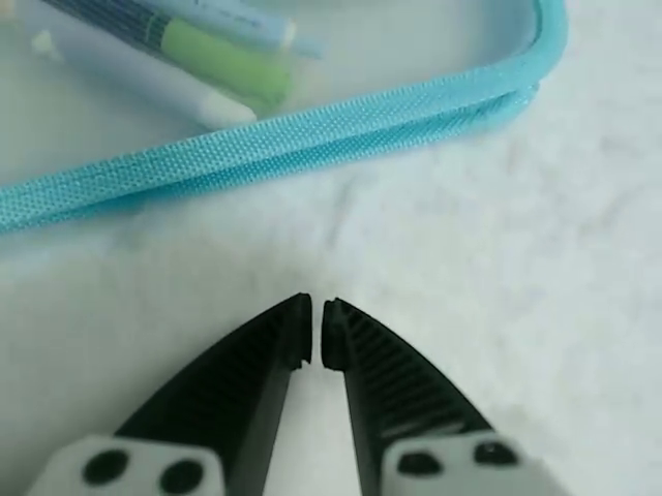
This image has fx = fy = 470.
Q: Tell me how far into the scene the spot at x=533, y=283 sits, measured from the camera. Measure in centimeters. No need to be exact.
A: 15 cm
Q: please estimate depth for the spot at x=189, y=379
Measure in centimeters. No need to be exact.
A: 10 cm
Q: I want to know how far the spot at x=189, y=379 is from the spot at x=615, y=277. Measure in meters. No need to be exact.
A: 0.13 m
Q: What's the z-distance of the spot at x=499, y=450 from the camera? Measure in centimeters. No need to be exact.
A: 8 cm
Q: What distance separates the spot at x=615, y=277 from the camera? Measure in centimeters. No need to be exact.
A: 15 cm
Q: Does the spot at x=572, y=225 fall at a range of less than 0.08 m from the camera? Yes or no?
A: no
